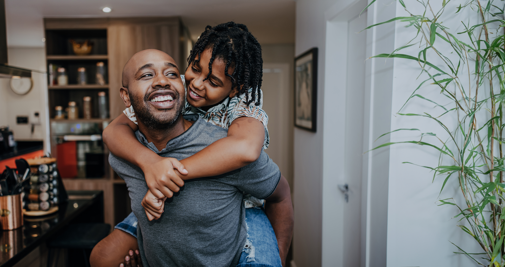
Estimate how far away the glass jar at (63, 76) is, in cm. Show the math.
Opposite edges: (62, 67), (62, 85)
True size ≈ 20.7 cm
Size in the image = 85 - 67 = 18 px
Focal length ≈ 280 px
Depth = focal length * true size / size in the image = 280 * 20.7 / 18 = 322.0 cm
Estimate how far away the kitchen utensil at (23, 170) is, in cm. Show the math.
Opposite edges: (20, 158), (25, 179)
True size ≈ 11.7 cm
Size in the image = sqrt((25 - 20)^2 + (179 - 158)^2) = 22 px
Depth = focal length * true size / size in the image = 280 * 11.7 / 22 = 148.9 cm
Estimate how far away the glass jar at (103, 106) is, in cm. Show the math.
Opposite edges: (102, 91), (103, 118)
True size ≈ 31.2 cm
Size in the image = sqrt((103 - 102)^2 + (118 - 91)^2) = 27 px
Depth = focal length * true size / size in the image = 280 * 31.2 / 27 = 323.6 cm
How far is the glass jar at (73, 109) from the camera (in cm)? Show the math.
Opposite edges: (72, 101), (73, 119)
True size ≈ 20.8 cm
Size in the image = sqrt((73 - 72)^2 + (119 - 101)^2) = 18 px
Depth = focal length * true size / size in the image = 280 * 20.8 / 18 = 323.6 cm
